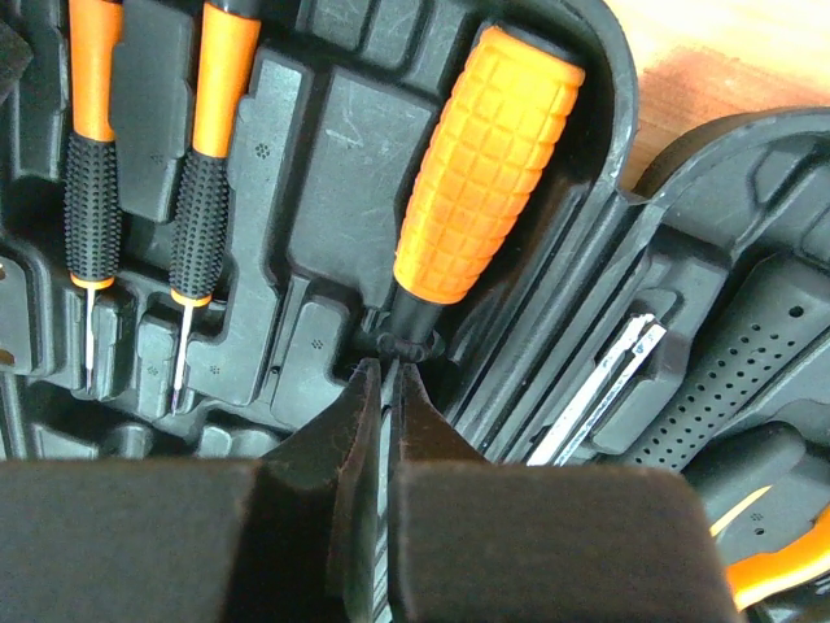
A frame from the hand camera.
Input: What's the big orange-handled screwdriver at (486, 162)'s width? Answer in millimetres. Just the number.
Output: 24
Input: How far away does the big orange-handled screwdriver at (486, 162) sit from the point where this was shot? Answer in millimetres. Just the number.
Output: 101
